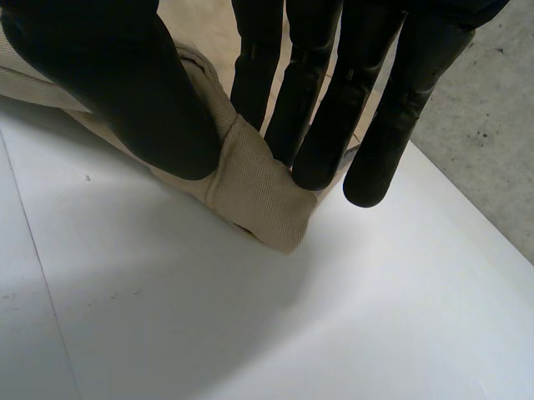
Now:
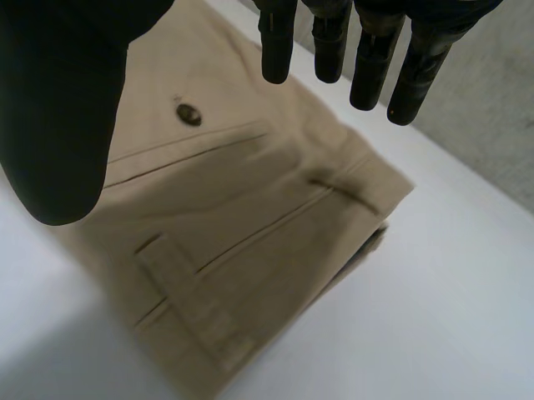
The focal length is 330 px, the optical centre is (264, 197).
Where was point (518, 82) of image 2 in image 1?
out of view
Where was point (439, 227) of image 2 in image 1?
[487, 336]
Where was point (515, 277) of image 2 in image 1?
out of view
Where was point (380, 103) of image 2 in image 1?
[436, 168]
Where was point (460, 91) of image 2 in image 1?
out of view
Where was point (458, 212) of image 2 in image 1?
[518, 324]
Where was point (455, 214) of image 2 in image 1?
[514, 325]
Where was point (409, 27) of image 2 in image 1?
[488, 90]
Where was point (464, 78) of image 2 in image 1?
out of view
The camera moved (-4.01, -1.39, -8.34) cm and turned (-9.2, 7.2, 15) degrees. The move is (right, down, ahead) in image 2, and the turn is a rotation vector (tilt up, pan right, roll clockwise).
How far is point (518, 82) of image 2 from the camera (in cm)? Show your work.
In image 1: out of view, so can't triangulate
Depth ~ 49.9 cm
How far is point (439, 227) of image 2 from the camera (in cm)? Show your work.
In image 1: (487, 336)
Lens distortion: small
Corrected for the turn = (487, 336) rotated by (9.2, -7.2, -15) degrees = (443, 220)
Disparity in y = 220 - 227 = -7 px, too small to triangulate
Depth ~ 41.2 cm
